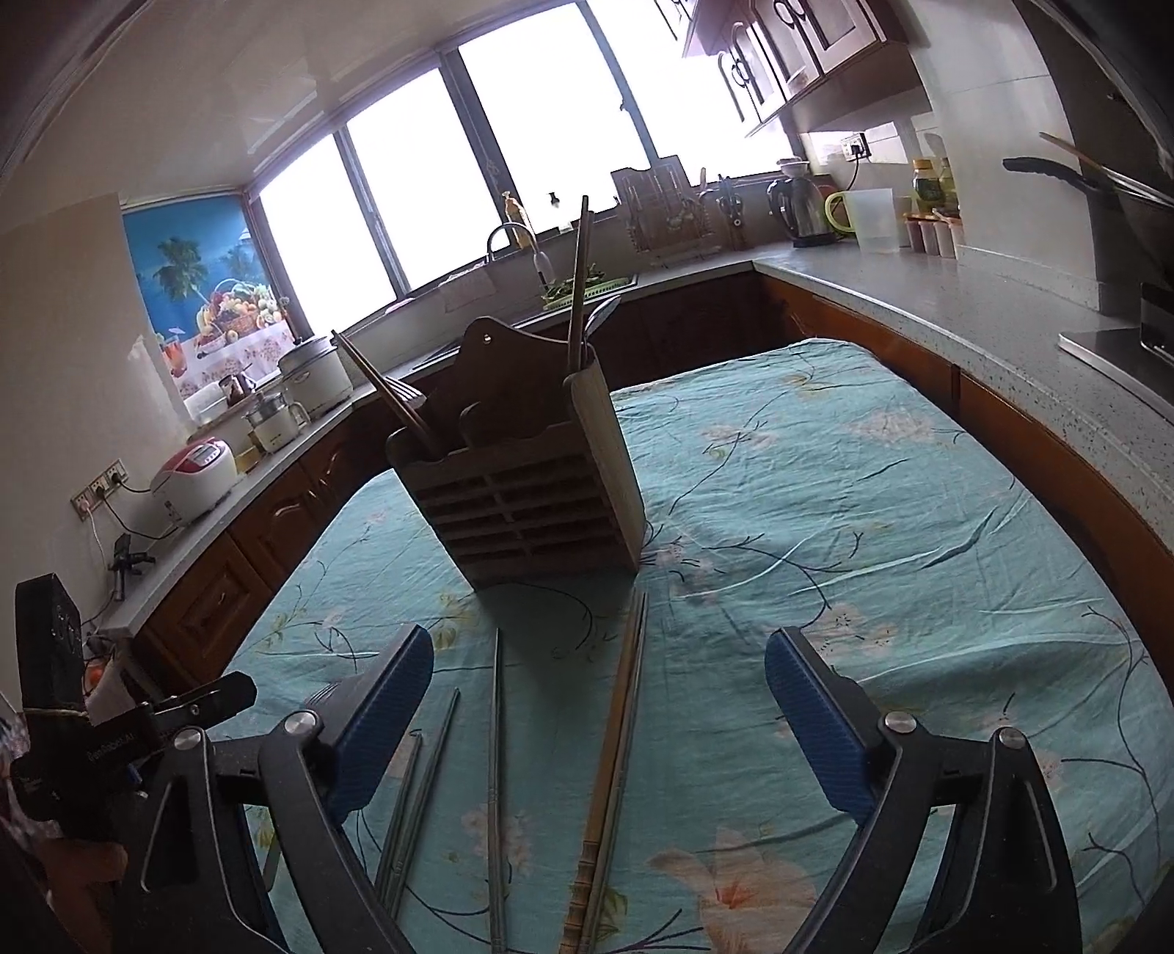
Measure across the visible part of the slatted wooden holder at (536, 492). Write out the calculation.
Real span ≈ 17.6 cm
Edges: (468, 329), (546, 575)
Apparent span = √((546 − 468)² + (575 − 329)²) = 258 px
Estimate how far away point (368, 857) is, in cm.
15.5
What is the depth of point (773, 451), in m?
0.34
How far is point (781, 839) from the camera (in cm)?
12.3
